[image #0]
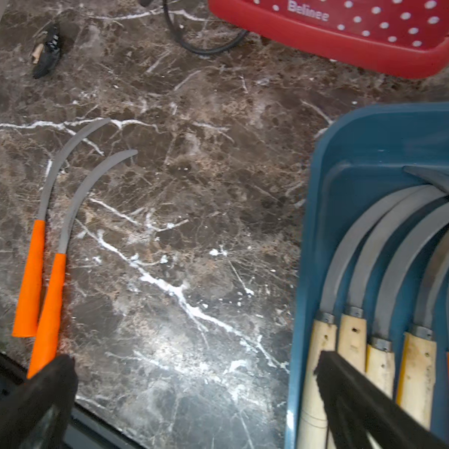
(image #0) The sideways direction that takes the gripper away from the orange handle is right.
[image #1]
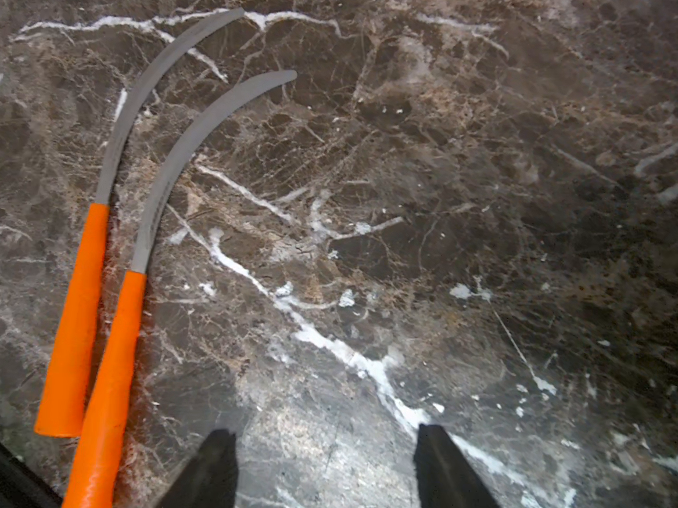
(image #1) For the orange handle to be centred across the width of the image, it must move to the right.
